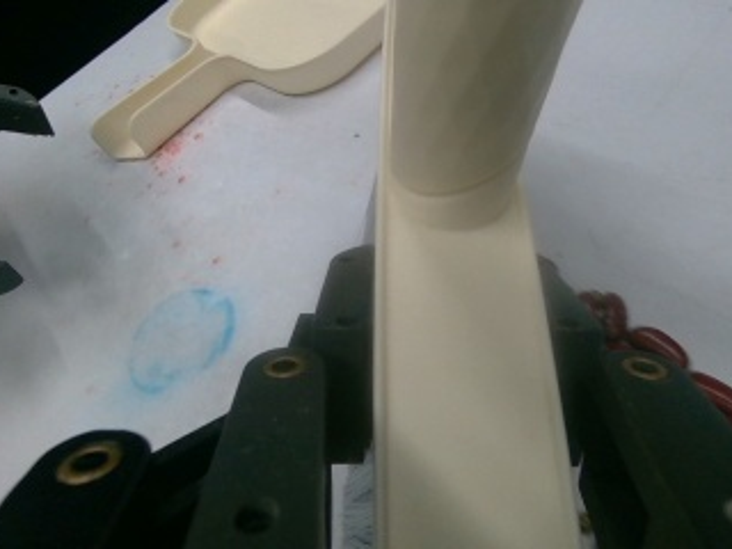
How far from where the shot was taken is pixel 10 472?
0.640 ft

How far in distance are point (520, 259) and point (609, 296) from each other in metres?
0.074

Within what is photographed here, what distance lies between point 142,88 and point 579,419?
288 millimetres

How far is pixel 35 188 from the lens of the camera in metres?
0.313

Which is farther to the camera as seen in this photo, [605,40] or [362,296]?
[605,40]

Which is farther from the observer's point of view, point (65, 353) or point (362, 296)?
point (65, 353)

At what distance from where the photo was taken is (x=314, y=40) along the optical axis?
0.945ft

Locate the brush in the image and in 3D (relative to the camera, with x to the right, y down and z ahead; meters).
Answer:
(460,229), at (0.018, -0.008, 0.091)

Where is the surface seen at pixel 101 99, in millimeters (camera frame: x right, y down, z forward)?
(-181, -121, 351)

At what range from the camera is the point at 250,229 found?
0.220 m

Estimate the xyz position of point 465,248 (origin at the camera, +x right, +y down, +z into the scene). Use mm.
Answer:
(18, -5, 89)

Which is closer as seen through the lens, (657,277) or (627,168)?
(657,277)

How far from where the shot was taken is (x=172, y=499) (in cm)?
6.5

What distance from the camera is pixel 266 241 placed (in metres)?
0.212

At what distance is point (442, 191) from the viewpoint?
90 mm

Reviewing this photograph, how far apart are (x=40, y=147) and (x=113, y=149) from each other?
93 mm

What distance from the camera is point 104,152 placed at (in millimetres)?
308

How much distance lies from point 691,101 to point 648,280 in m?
0.078
